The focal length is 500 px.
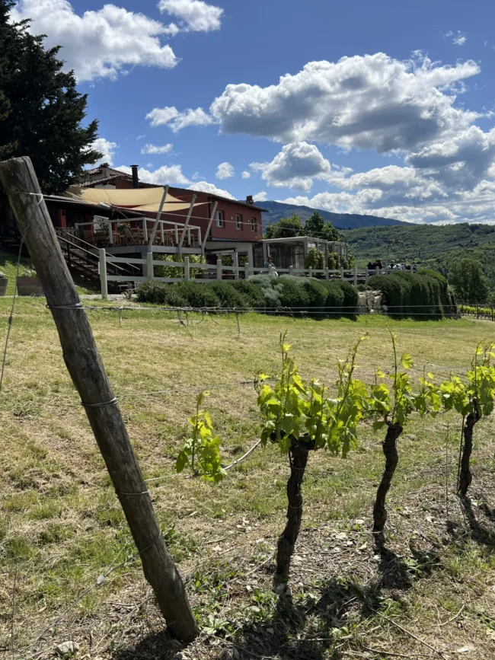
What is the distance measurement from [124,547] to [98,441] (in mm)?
1517

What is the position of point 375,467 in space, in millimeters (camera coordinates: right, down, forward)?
(1416, 1523, 5650)

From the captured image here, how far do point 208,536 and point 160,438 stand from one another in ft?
6.16

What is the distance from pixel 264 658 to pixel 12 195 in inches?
109

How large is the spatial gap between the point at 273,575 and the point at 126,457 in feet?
5.08

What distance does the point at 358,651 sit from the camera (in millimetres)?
2908

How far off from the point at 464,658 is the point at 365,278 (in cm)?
2783

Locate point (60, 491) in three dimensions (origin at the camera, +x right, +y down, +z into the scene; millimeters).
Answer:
(-1649, 1423, 4423)

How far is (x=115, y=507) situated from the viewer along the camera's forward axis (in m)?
4.28

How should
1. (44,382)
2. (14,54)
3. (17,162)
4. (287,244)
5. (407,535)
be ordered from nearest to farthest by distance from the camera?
(17,162) → (407,535) → (44,382) → (14,54) → (287,244)

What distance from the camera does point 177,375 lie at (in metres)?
7.86

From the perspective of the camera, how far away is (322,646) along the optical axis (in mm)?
2924

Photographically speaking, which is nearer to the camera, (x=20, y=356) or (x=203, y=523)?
(x=203, y=523)

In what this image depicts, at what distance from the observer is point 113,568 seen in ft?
11.4

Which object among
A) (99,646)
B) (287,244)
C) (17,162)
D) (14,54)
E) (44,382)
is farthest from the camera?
(287,244)

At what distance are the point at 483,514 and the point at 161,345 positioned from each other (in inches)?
245

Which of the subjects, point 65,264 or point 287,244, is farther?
point 287,244

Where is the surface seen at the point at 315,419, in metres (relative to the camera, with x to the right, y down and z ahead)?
(0.43, 0.56, 3.21)

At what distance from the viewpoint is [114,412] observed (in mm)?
2591

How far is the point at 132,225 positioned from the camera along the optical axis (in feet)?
81.8

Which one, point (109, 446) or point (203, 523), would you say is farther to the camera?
point (203, 523)

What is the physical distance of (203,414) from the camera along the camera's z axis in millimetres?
3189

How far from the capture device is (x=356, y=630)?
3055 millimetres
